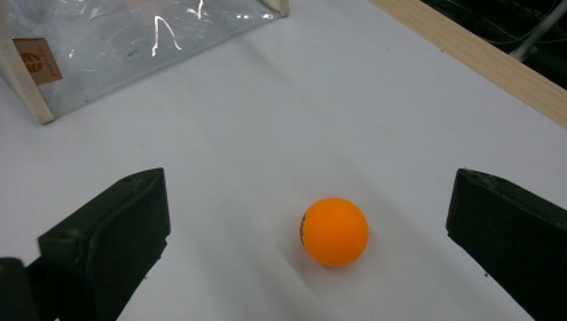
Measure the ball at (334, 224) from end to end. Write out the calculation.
Real size ≈ 3.8 cm
Edge pixels: (334, 197), (334, 266)
Apparent size = 266 - 197 = 69 px
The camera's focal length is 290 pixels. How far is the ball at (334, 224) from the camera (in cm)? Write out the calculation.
Distance = focal length * real size / apparent size = 290 * 3.8 / 69 = 16.0 cm
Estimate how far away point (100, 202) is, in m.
0.067
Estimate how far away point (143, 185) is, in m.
0.076
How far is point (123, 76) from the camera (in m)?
0.250
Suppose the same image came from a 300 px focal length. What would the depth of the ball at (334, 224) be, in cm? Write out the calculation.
Distance = focal length * real size / apparent size = 300 * 3.8 / 69 = 16.5 cm
